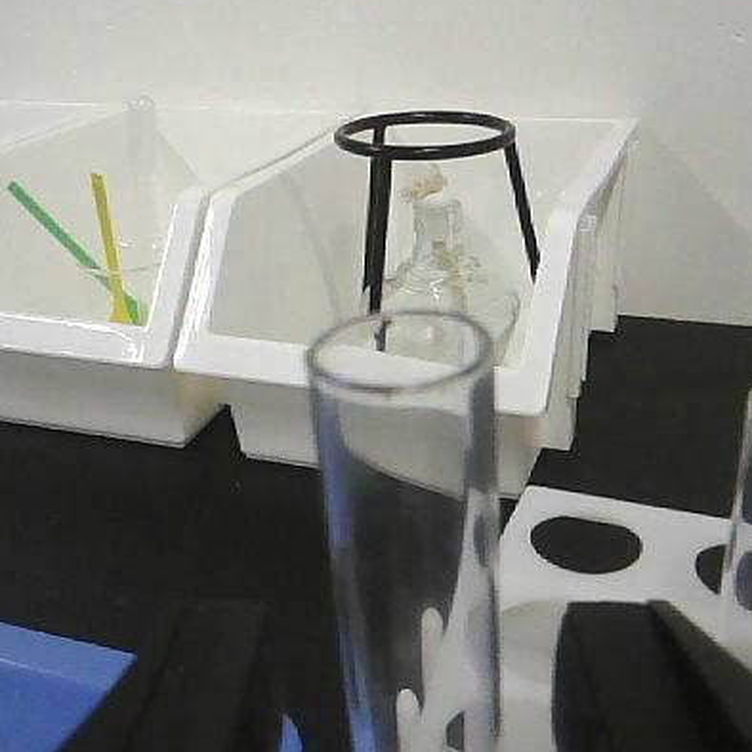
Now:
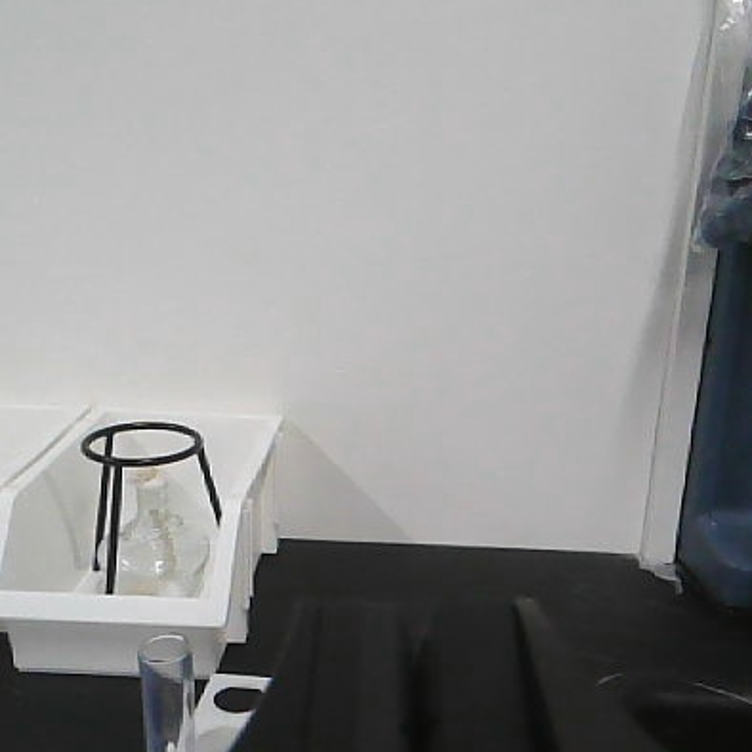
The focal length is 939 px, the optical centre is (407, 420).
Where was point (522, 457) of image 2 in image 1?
out of view
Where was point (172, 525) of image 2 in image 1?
[465, 268]
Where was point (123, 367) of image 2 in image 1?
[406, 46]
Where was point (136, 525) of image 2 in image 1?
[413, 265]
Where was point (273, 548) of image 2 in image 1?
[610, 325]
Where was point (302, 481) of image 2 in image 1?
[660, 228]
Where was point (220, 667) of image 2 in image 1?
[533, 481]
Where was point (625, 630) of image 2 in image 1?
out of view
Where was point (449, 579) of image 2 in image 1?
out of view
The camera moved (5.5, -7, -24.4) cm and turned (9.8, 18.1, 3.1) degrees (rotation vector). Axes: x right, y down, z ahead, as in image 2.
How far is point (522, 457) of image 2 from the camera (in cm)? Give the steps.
Same point in image 1: out of view, so can't triangulate
Depth by eye: about 79.2 cm
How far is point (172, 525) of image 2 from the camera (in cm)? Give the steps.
Same point in image 1: (465, 268)
Lens distortion: small
Without the rotation = (465, 268) rotated by (-9.8, -18.1, -3.1) degrees = (159, 434)
Disparity in y = 434 - 525 = -91 px
Pixels from centre = 434 - 420 = 14 px
Depth = (focal length * move down - pixels from centre * move ahead) / disparity = (939 * (-7) - 14 * (-24.4)) / (-91) = (-6573 - (-341.6)) / (-91) = -6231.4 / (-91) = 68.5 cm
